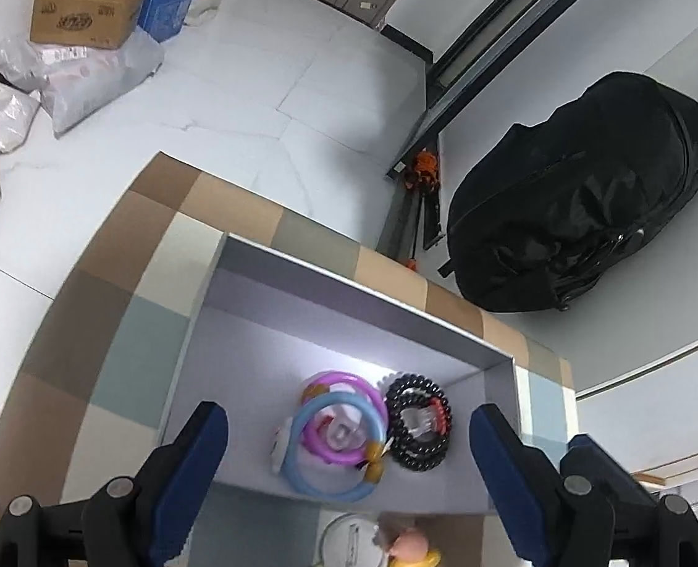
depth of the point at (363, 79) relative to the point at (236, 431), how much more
49.8 inches
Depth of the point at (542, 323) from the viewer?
22.1 inches
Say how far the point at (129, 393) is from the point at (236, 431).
2.2 inches
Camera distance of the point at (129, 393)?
6.0 inches
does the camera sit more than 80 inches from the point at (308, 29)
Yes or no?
No
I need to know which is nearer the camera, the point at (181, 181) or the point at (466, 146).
The point at (181, 181)
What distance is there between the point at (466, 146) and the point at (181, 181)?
41.5 inches
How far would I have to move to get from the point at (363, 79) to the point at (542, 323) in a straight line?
50.8 inches
